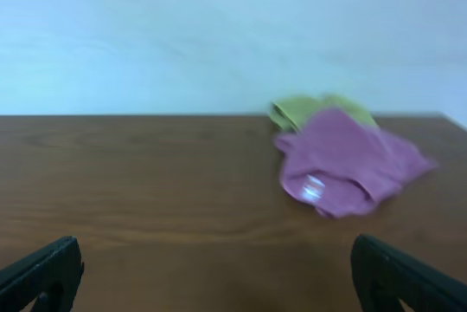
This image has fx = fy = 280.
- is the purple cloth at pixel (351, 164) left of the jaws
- no
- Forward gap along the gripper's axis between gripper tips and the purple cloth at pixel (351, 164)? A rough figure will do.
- 27cm
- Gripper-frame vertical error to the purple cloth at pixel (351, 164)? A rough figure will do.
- 10cm down
